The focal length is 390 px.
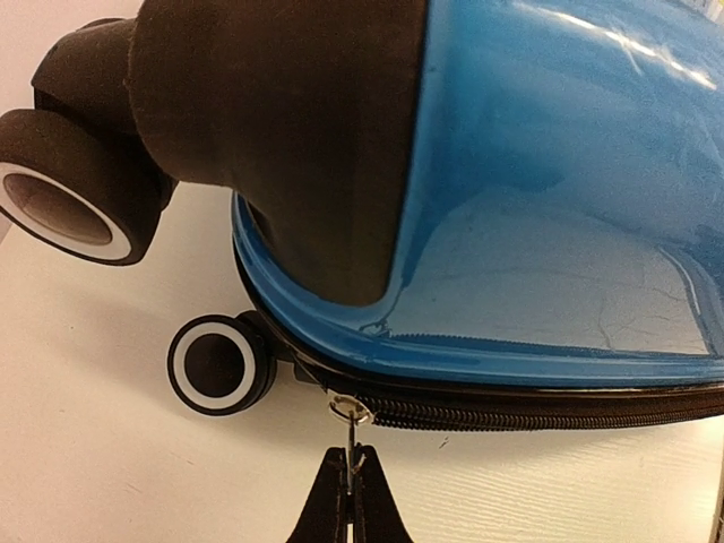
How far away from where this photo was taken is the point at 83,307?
0.828ft

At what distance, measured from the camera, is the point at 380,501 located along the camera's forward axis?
0.218ft

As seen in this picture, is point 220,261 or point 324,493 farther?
point 220,261

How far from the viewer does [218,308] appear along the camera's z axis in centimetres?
25.6

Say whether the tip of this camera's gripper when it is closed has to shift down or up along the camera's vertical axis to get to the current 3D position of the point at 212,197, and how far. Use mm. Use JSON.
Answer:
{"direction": "up", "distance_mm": 108}

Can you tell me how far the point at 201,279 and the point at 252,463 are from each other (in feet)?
0.436

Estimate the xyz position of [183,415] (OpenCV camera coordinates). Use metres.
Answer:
(-0.109, 0.098, 0.222)

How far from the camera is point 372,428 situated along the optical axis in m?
0.223

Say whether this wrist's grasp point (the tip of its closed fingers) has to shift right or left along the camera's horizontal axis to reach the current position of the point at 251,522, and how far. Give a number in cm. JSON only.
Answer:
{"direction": "left", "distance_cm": 6.0}

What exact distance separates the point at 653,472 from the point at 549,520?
0.325 feet

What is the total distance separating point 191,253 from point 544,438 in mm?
285

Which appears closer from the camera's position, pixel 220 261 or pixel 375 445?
pixel 375 445

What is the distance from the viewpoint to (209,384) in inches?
7.82

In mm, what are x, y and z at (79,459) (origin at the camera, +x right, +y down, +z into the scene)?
(-192, 138, 201)

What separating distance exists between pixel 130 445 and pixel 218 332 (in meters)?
0.111

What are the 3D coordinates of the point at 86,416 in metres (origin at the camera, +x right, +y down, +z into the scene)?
(-0.189, 0.109, 0.216)

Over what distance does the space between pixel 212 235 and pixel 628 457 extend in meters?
0.358

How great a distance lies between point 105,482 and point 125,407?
5.7 centimetres

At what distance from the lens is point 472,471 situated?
0.210 m

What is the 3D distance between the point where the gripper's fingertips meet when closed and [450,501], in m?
0.156

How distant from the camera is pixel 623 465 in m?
0.204

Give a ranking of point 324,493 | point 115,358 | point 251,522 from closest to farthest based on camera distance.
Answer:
point 324,493 → point 251,522 → point 115,358

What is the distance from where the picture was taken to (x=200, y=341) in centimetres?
20.7

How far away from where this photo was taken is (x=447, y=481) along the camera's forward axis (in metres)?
0.208

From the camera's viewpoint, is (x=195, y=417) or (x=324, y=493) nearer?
(x=324, y=493)

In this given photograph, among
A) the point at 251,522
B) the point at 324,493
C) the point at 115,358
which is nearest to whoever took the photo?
the point at 324,493

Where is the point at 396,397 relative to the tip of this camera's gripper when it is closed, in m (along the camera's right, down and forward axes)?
(0.016, -0.008, 0.031)
